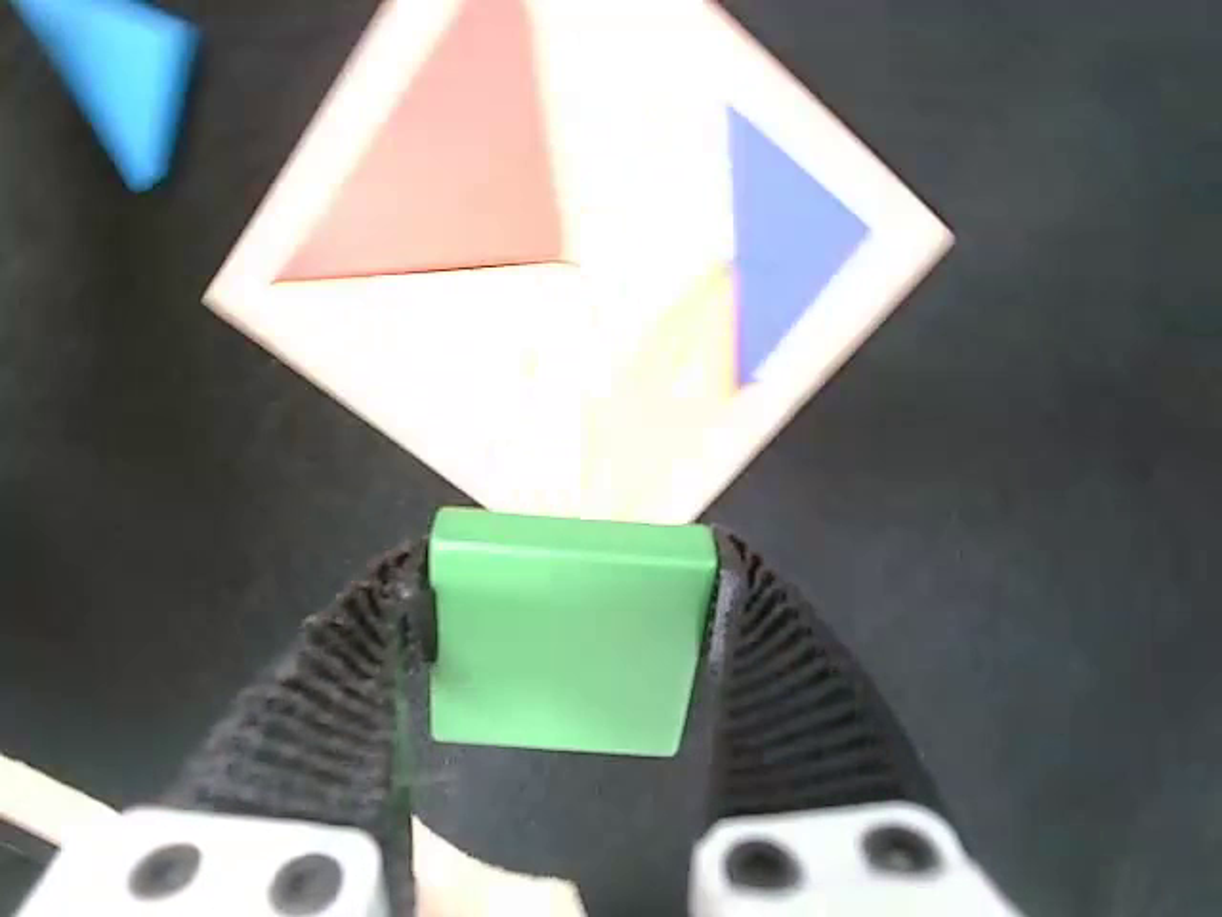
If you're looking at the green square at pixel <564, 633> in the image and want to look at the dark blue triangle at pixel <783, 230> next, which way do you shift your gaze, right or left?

Right.

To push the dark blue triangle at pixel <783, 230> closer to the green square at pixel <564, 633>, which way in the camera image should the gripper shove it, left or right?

Left.

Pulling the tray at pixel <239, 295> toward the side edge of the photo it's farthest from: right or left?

Right.

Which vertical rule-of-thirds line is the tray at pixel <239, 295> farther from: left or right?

Right.

